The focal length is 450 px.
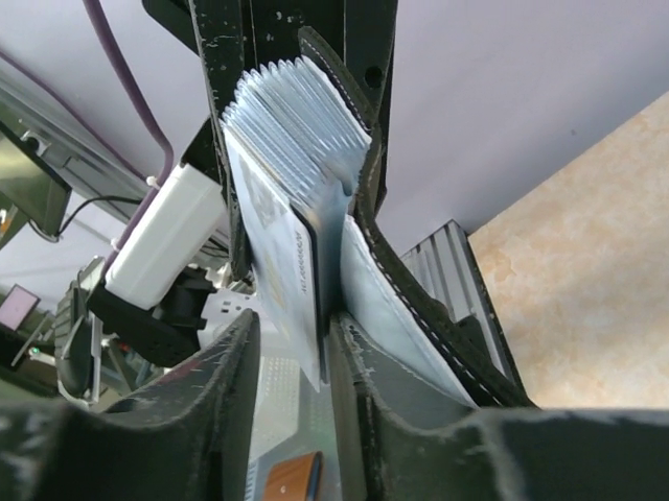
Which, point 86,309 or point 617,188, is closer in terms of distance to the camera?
point 617,188

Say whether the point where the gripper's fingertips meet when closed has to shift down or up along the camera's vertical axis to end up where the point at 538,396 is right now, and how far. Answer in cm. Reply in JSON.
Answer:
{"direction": "down", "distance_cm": 12.8}

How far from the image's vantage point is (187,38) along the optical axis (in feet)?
0.891

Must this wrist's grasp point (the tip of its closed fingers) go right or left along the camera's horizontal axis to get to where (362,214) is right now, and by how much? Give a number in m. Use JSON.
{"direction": "right", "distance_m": 0.020}

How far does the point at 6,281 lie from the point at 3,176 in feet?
10.817

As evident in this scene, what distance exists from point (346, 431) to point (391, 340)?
0.087 feet

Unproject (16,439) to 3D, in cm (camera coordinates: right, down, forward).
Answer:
(-2.3, 1.3, 3.0)

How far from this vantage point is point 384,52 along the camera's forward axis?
0.180 metres

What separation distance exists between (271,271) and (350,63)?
0.297ft

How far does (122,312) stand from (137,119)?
0.361 meters

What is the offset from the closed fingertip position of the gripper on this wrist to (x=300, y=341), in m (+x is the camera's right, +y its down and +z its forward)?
(0.001, 0.011, 0.011)

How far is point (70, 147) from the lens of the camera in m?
0.663

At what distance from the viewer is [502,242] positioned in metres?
0.643

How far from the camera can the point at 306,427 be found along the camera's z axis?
723 millimetres

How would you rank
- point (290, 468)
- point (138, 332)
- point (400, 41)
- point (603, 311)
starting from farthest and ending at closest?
point (290, 468) > point (400, 41) > point (603, 311) > point (138, 332)

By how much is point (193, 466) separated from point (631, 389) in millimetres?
460

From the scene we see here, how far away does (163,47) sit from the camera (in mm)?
595

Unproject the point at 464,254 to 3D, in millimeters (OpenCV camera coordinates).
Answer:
(194, 6, 690)

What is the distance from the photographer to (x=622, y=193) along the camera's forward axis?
1.765ft

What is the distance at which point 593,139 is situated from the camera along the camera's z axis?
671mm

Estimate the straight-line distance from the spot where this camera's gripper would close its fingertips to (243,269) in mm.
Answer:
39

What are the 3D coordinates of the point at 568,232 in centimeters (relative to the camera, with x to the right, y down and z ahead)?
(28.4, -2.2, 56.7)

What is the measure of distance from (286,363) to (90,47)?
62.0cm

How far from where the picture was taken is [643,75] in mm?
615

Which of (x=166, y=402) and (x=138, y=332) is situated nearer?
(x=166, y=402)

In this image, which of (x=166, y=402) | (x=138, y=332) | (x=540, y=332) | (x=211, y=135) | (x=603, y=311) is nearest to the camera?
(x=166, y=402)

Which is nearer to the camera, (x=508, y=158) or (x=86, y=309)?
(x=86, y=309)
